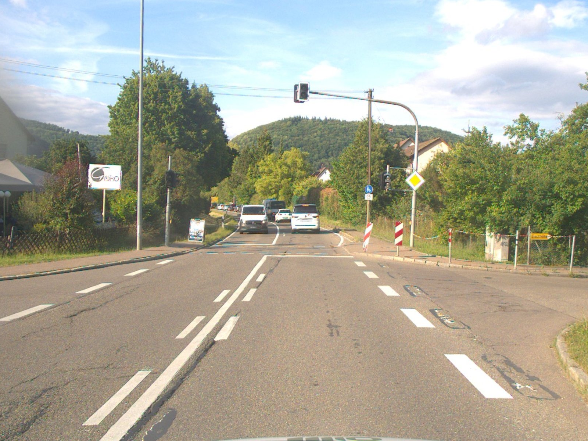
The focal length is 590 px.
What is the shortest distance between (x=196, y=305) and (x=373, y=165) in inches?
1460

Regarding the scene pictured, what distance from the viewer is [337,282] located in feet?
42.7

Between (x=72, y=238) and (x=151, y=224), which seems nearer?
(x=72, y=238)

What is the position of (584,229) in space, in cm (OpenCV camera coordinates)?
(1142, 32, 2313)

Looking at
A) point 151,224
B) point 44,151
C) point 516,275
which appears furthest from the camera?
point 44,151

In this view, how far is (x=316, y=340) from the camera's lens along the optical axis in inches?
280

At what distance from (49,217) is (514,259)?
1792 centimetres

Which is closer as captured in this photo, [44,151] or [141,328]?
[141,328]

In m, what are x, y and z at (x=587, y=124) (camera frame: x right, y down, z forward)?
(10.73, -3.34, 21.53)

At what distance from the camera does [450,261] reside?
1849cm

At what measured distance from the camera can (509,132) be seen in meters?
21.4

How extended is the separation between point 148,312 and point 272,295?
8.38 ft

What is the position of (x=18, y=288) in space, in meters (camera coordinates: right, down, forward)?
(-5.85, 1.38, 12.72)

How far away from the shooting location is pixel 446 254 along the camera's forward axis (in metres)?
20.9

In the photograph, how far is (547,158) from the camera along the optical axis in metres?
21.3

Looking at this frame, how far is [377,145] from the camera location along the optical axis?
46.5 meters

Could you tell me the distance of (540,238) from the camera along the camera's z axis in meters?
20.0

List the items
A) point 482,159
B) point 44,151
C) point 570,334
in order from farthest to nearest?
point 44,151
point 482,159
point 570,334

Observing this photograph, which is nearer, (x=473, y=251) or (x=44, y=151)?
(x=473, y=251)

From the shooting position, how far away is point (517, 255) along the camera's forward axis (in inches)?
807

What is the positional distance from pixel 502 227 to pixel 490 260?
1.20 metres

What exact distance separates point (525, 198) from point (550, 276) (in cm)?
496

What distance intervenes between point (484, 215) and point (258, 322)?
1497 cm
